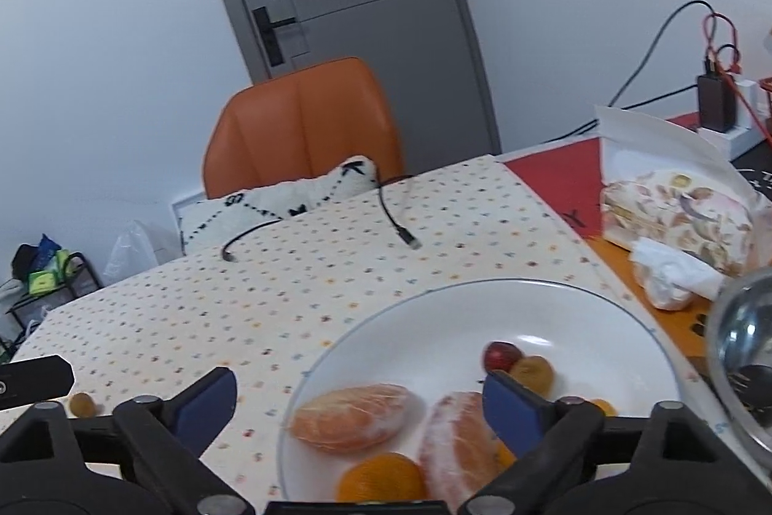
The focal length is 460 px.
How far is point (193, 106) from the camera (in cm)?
163.4
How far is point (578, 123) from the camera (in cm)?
115.2
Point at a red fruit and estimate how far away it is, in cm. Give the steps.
Position in the image: (501, 355)
Edge pixels: (481, 357), (523, 355)
Span in pixels = √((523 - 481)² + (357 - 355)²) = 42 px
Real span ≈ 2.4 cm
Distance from the camera = focal length · real span / span in pixels = 460 · 2.4 / 42 = 26.3 cm
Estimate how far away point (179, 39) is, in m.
1.51
